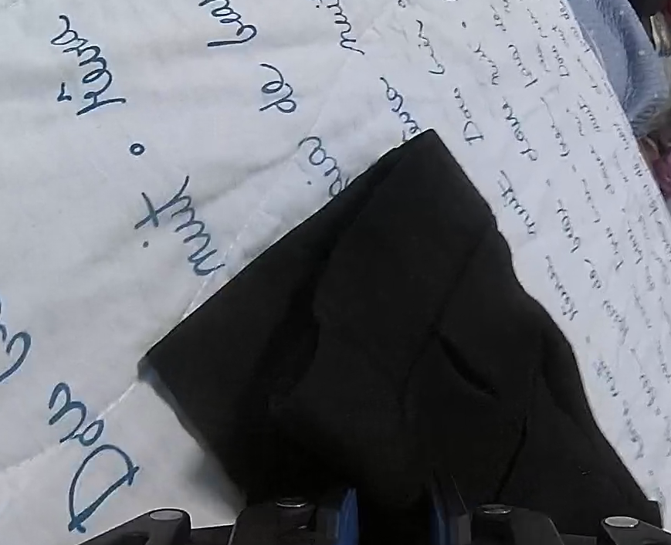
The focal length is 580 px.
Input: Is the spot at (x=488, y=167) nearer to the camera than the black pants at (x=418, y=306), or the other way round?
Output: the black pants at (x=418, y=306)
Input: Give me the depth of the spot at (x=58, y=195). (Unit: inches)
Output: 6 in
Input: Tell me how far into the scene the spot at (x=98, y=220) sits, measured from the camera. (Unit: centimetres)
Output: 15 cm
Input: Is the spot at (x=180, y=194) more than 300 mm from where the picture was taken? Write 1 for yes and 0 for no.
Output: 0
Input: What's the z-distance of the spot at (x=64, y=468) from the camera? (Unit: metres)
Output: 0.12 m
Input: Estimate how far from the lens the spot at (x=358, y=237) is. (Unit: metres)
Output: 0.20 m
